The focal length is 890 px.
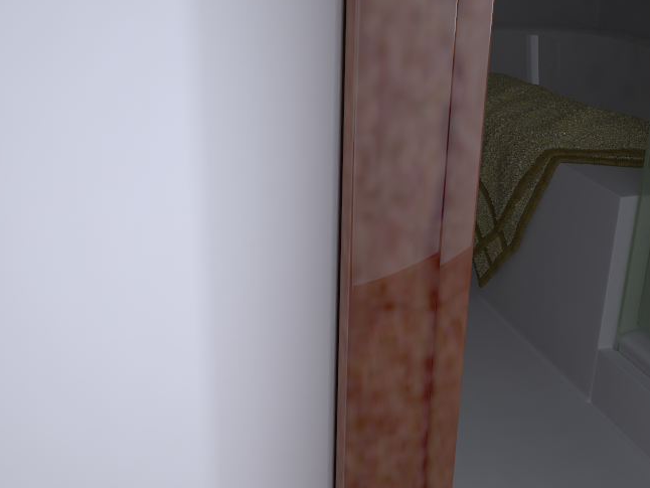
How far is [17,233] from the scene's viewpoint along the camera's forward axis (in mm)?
513

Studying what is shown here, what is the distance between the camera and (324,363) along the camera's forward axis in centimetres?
61

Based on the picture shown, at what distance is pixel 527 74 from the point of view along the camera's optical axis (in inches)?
130

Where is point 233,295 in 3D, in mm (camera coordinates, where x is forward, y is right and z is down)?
(569, -58, 33)

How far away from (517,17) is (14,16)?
10.5 feet

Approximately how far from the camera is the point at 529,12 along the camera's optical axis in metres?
3.45

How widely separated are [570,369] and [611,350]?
138 mm

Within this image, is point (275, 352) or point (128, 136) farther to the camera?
point (275, 352)

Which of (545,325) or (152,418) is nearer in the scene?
(152,418)

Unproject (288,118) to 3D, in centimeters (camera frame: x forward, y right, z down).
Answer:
(54, -2, -8)

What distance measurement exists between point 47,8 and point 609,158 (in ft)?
5.28

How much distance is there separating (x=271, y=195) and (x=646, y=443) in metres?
1.38

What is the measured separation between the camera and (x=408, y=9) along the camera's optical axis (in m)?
0.48

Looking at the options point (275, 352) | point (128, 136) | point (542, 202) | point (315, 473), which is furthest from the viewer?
point (542, 202)

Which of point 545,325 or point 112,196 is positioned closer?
point 112,196

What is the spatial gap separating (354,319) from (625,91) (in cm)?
278

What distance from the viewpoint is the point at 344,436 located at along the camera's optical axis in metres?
0.57

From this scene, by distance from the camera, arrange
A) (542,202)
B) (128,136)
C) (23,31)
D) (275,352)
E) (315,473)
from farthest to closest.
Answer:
(542,202)
(315,473)
(275,352)
(128,136)
(23,31)

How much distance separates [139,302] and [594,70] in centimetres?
292

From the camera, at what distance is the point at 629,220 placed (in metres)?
1.74

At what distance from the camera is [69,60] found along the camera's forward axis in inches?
19.1

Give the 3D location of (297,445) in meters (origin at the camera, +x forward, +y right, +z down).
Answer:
(0.63, -0.02, 0.14)

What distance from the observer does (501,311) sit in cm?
223
